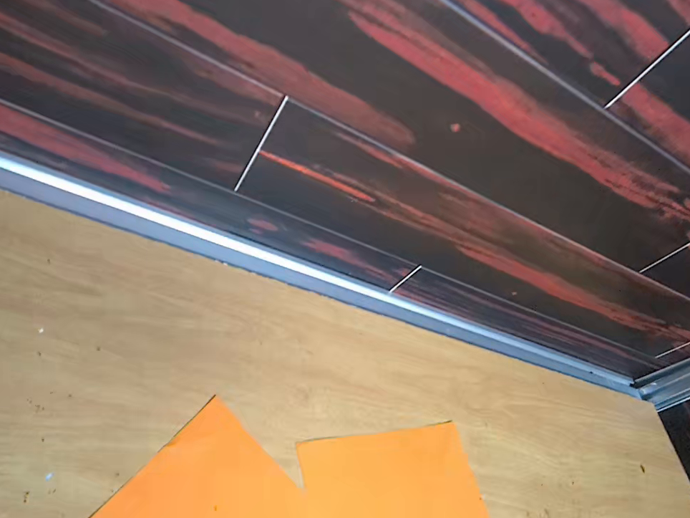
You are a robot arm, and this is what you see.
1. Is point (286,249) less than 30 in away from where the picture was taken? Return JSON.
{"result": true}
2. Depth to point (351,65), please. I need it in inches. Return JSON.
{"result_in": 14.5}
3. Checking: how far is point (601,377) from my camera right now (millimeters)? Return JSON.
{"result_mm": 752}
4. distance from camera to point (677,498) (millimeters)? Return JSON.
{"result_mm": 652}
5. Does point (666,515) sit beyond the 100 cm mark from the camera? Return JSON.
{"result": false}
